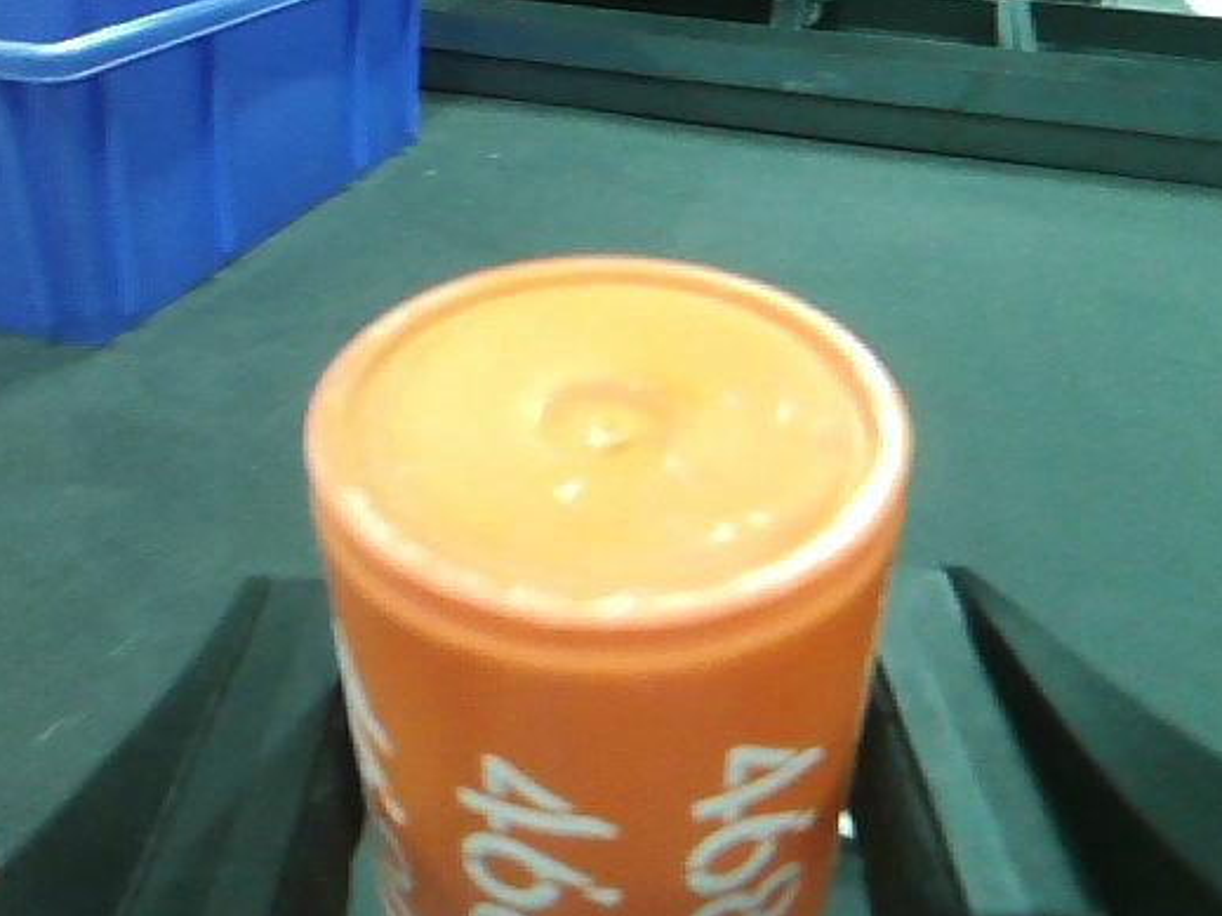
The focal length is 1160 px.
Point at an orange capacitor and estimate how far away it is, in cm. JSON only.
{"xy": [603, 512], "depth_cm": 7.6}
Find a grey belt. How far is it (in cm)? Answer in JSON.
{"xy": [1060, 349], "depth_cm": 71.8}
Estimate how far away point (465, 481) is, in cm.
7.8
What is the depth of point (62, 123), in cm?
60.3
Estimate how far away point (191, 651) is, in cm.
44.9
